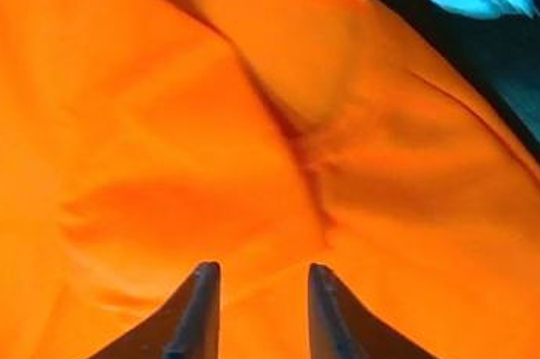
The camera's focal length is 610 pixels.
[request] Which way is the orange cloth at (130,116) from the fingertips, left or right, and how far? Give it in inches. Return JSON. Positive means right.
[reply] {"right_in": -2.0}
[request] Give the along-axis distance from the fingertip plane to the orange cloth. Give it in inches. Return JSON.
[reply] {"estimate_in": 3.8}
